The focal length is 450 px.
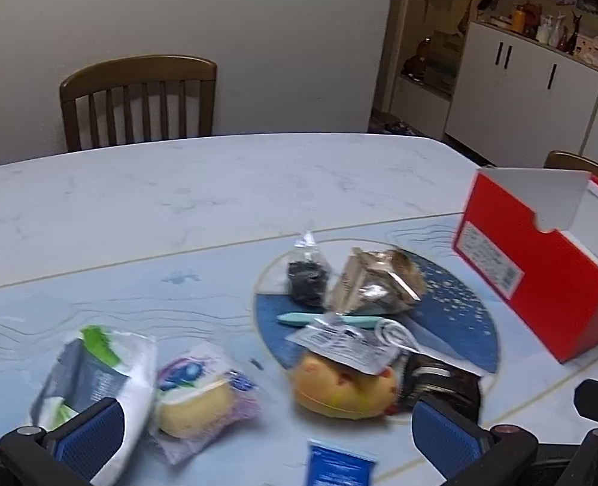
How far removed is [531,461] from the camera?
78 millimetres

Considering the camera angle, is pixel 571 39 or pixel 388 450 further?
pixel 571 39

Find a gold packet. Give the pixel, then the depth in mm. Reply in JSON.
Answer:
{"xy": [372, 279], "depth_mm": 406}

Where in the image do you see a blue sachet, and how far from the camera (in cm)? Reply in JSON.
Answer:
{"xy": [339, 480], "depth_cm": 25.6}

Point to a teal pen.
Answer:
[303,320]

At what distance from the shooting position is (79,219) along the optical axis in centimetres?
48.5

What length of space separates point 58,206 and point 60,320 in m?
0.212

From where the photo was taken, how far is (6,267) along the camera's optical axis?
0.399m

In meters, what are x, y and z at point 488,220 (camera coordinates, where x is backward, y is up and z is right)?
(-0.474, 0.029, 0.214)

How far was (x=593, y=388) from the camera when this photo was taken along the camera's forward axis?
174mm

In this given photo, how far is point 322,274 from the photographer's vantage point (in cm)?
40.5

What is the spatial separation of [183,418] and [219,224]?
0.283m

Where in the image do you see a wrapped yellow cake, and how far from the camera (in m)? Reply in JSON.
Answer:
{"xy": [196, 405], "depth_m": 0.263}

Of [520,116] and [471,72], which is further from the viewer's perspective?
[471,72]

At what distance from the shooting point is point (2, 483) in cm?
7.1

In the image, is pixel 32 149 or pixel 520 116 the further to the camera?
pixel 520 116

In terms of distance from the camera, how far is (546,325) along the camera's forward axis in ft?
1.345

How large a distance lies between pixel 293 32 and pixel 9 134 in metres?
0.907

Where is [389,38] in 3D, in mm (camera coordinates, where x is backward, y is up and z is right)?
(-3107, 1560, 696)

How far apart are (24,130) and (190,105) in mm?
498

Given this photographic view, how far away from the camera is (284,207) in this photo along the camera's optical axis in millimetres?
561

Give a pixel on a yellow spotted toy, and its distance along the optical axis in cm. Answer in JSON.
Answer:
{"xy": [343, 389], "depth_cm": 28.5}

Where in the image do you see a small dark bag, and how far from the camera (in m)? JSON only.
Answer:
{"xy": [307, 269], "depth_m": 0.406}
